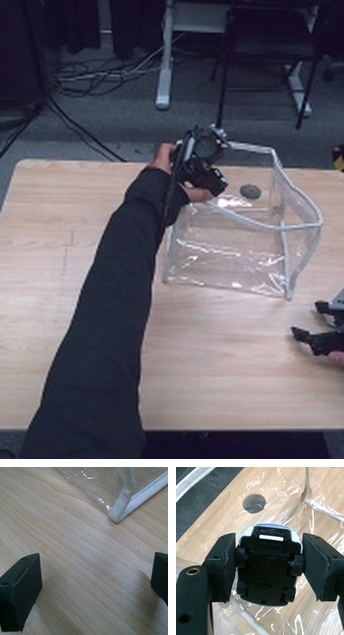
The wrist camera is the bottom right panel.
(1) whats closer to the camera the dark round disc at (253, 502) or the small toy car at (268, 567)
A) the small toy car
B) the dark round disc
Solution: A)
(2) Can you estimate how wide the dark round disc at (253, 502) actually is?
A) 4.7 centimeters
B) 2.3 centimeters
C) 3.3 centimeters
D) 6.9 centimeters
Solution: A)
